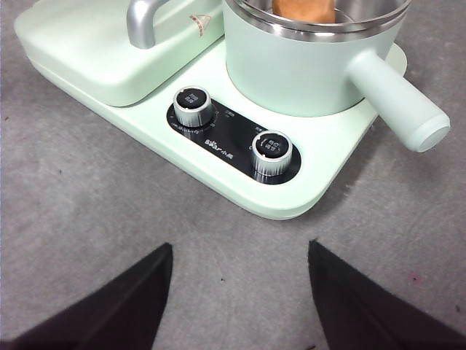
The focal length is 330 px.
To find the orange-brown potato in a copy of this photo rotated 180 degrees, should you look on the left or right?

left

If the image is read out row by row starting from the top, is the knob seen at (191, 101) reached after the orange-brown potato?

yes

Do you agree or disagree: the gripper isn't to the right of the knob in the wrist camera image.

disagree

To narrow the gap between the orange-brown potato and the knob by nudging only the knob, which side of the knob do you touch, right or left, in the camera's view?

left

